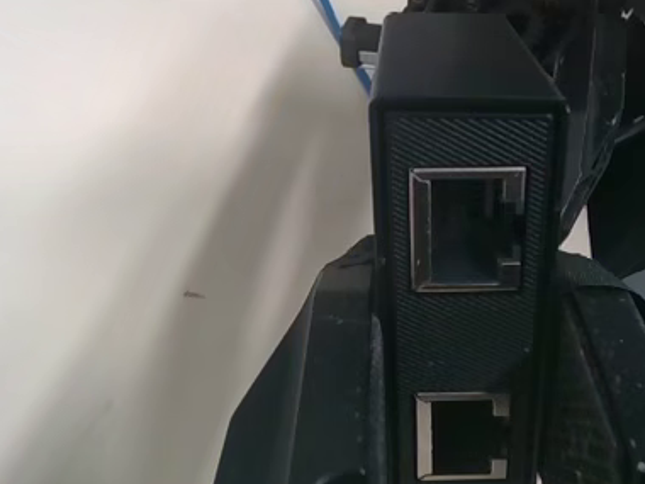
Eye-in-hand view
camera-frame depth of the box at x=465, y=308 I'd estimate 7.5 centimetres.
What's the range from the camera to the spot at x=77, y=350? The spot at x=77, y=350 sits about 19.1 centimetres away.
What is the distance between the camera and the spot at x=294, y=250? The camera is 25.0 centimetres from the spot at x=294, y=250.
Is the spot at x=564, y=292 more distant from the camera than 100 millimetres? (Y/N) N
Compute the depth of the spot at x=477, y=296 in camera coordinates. That's 7.5 centimetres.
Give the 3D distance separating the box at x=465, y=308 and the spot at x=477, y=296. Around 0.2 centimetres.
